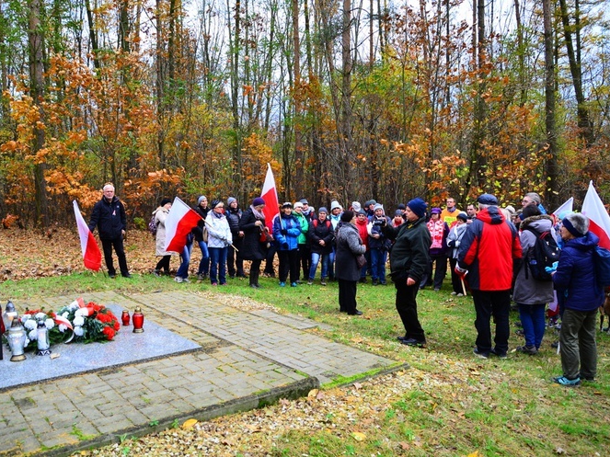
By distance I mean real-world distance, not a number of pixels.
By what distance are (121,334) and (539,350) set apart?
5.90m

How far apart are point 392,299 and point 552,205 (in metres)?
10.4

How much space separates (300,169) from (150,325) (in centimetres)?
1983

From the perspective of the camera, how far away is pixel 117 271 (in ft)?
40.0

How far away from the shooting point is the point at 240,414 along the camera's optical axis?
449cm

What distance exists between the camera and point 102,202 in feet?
35.6

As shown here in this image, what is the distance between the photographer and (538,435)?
4650 mm

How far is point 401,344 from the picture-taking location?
7.19 metres

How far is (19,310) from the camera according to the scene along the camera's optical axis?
788 centimetres

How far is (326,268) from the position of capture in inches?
526

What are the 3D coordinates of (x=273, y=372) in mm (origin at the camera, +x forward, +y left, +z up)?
(5375, 339, -1559)

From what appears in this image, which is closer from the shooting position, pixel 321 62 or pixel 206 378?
pixel 206 378

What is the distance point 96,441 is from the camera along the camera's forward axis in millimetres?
3758

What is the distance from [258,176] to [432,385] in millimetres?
18448

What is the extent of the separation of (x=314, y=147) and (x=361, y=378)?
20.5 m

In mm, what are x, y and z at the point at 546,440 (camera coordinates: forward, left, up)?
(4561, -2178, -1914)

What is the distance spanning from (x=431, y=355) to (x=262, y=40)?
21.7 m

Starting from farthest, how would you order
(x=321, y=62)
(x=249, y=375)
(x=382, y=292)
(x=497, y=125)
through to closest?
(x=321, y=62)
(x=497, y=125)
(x=382, y=292)
(x=249, y=375)

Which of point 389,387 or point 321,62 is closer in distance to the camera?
point 389,387

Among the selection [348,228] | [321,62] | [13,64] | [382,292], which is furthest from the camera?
[321,62]

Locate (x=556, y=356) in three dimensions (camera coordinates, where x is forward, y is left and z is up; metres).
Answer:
(7.06, -3.50, -1.78)

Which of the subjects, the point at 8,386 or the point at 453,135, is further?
the point at 453,135

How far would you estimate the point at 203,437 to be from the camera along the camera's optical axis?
13.2 feet
